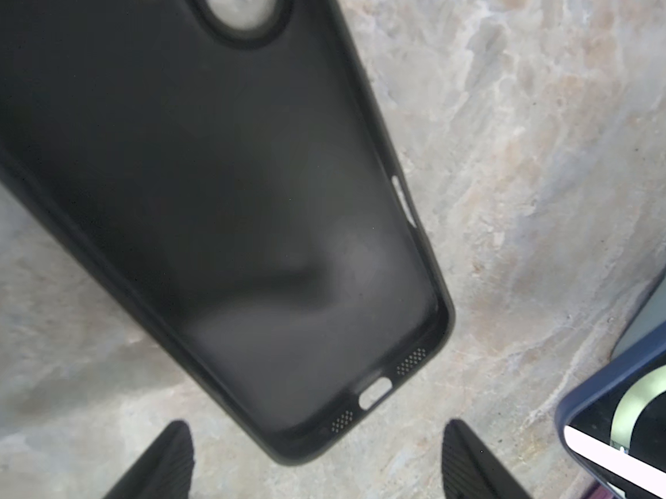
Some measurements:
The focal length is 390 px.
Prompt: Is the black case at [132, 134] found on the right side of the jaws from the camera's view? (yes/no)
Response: no

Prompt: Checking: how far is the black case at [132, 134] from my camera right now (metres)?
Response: roughly 0.085 m

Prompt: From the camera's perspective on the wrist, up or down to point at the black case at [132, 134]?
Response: up

